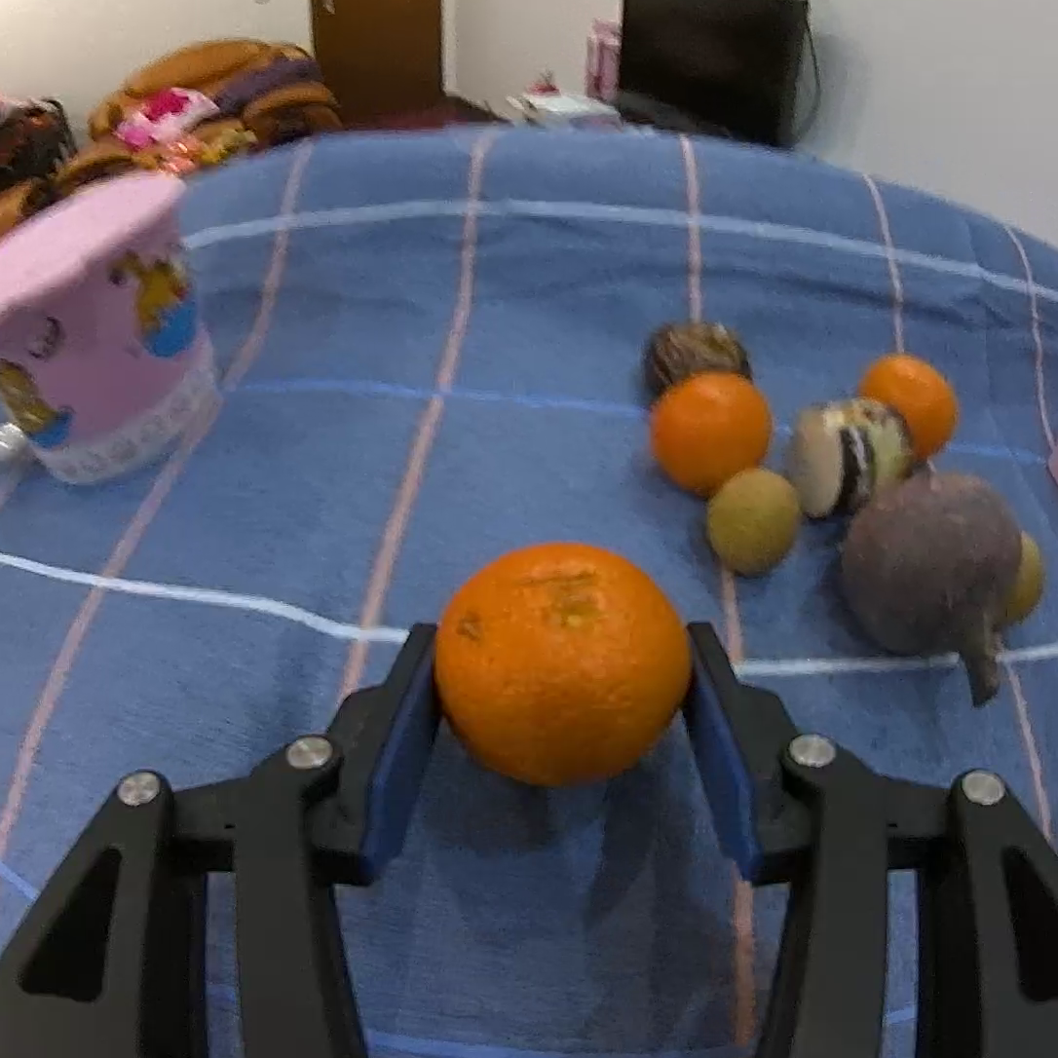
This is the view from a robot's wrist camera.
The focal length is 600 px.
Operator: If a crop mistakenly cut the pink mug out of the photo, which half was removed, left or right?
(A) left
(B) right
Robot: (A) left
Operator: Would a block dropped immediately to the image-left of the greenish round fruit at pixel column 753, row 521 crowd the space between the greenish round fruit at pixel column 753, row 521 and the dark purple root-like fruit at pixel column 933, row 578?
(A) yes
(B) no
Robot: (B) no
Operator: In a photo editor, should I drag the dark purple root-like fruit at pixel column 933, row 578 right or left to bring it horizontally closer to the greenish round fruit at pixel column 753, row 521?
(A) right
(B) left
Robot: (B) left
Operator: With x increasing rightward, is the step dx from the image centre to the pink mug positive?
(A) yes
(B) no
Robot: (B) no
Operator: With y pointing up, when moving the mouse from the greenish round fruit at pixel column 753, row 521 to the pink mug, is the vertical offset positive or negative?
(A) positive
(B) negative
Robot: (A) positive
